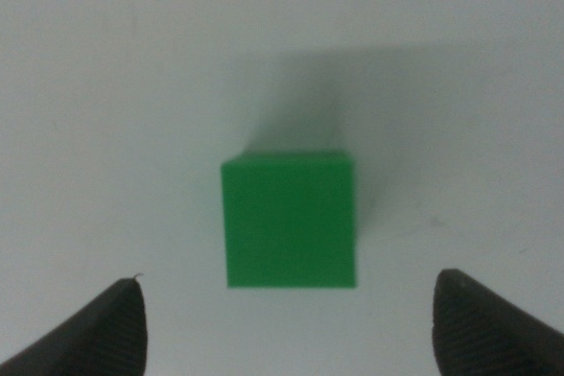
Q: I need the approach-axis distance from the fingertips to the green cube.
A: 2.5 inches or so.
